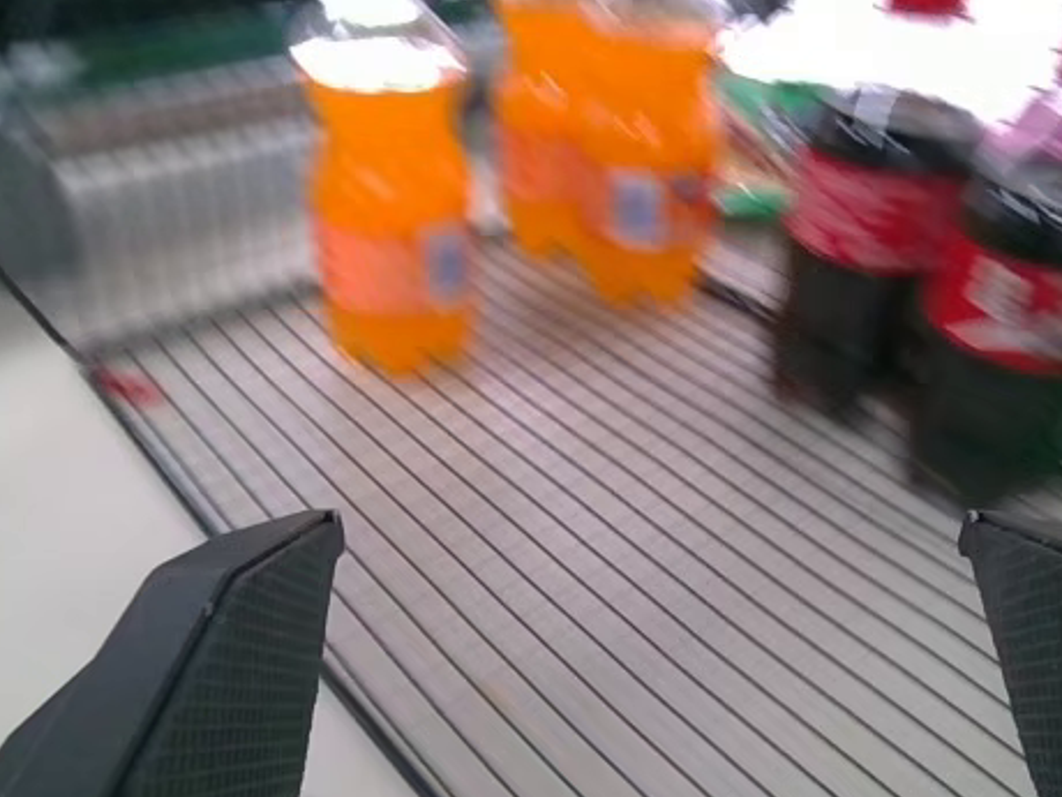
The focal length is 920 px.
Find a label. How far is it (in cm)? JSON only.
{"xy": [883, 222], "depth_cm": 30.1}
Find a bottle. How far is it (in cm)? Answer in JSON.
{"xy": [379, 65], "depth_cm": 30.3}
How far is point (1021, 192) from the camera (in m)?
0.255
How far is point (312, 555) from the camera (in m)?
0.092
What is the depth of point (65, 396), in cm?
35.9
